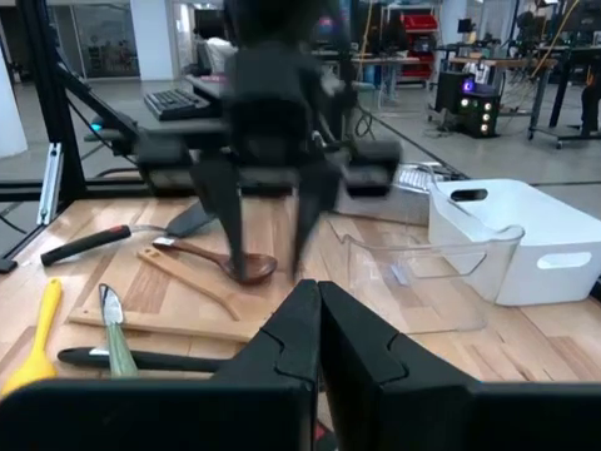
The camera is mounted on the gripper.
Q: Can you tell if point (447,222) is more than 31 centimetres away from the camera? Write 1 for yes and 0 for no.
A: 1
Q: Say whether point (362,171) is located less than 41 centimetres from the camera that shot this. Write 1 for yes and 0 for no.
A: 1
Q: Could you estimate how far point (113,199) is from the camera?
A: 75.2 centimetres.
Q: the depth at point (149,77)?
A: 478.6 centimetres.
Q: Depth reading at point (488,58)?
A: 450.3 centimetres.
